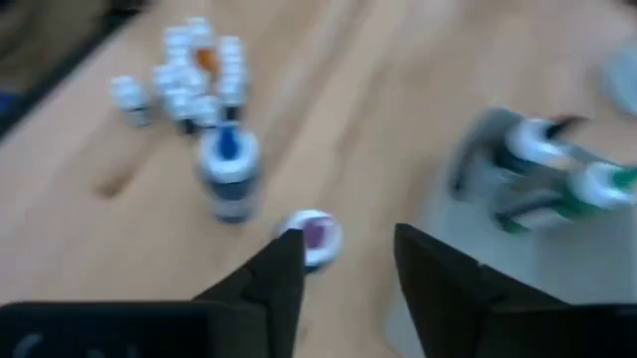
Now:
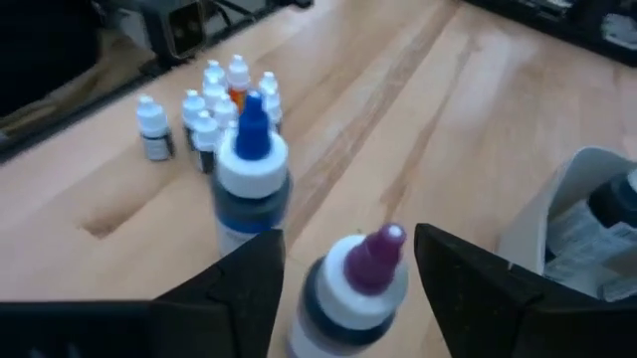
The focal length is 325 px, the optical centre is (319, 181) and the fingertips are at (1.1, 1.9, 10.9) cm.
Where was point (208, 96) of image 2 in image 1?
[177, 66]
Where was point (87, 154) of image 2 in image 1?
[75, 124]
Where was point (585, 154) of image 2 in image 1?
[489, 114]
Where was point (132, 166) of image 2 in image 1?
[119, 131]
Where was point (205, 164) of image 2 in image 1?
[184, 126]
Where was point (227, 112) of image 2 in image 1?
[198, 83]
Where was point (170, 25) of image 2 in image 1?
out of view
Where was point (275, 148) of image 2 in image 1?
[246, 150]
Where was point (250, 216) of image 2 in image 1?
[233, 189]
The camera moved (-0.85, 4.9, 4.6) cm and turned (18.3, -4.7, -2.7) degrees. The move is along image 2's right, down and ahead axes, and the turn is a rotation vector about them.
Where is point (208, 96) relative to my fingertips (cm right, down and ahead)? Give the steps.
Match in image 1: (177, 66)
Lens distortion: small
With the camera's turn undone = (177, 66) rotated by (-18.3, 4.7, 2.7) degrees = (218, 171)
Parallax in y = 171 - 96 = 75 px
Pixels from centre = 171 - 181 = -10 px
Depth = (focal length * move down - pixels from centre * move ahead) / parallax = (325 * 4.9 - (-10) * 4.6) / 75 = (1592.5 - (-46)) / 75 = 1638.5 / 75 = 21.8 cm
Right of the camera = (x - centre x) * depth / focal length = (208 - 319) * 21.8 / 325 = -7.4 cm
Down from the camera = (y - centre y) * depth / focal length = (96 - 181) * 21.8 / 325 = -5.7 cm
From the fingertips = (right, down, depth) - fingertips = (-7.4, -5.7, 21.8) - (1.1, 1.9, 10.9) = (-8.5, -7.6, 10.9) cm
Is that point where the fingertips would close? no
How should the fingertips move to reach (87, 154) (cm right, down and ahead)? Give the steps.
Match in image 1: (75, 124)
Lens distortion: small
With the camera's turn undone = (75, 124) rotated by (-18.3, 4.7, 2.7) degrees = (117, 219)
Parallax in y = 219 - 154 = 65 px
Pixels from centre = 219 - 181 = 38 px
Depth = (focal length * move down - pixels from centre * move ahead) / parallax = (325 * 4.9 - 38 * 4.6) / 65 = (1592.5 - 174.8) / 65 = 1417.7 / 65 = 21.8 cm
Right of the camera ~ -15.8 cm
Down from the camera ~ -1.8 cm
From the fingertips = (right, down, depth) - fingertips = (-15.8, -1.8, 21.8) - (1.1, 1.9, 10.9) = (-16.9, -3.7, 10.9) cm
Is that point where the fingertips would close? no
